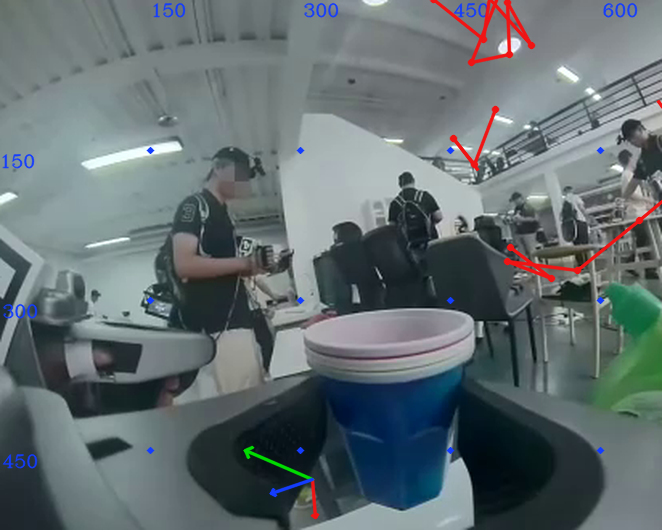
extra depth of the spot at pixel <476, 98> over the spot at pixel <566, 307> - 4.26 m
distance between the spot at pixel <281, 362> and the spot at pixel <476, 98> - 7.73 m
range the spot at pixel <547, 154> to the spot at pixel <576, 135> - 0.82 m
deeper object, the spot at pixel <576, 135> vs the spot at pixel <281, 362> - the spot at pixel <576, 135>
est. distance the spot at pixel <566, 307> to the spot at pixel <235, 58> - 2.68 m
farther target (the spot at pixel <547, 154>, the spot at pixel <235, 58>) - the spot at pixel <547, 154>
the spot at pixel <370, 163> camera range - 4.00 m
